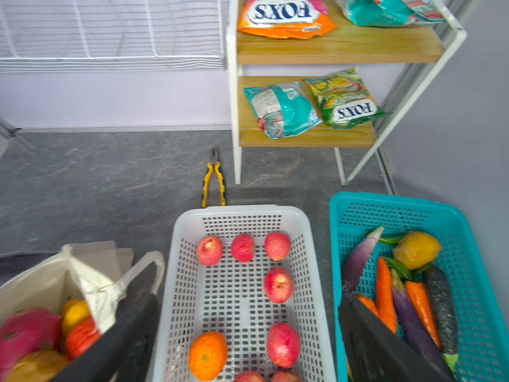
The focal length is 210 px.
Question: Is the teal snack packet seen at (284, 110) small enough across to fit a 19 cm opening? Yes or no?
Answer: Yes.

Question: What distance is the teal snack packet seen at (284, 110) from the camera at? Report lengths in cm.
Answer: 42.8 cm.

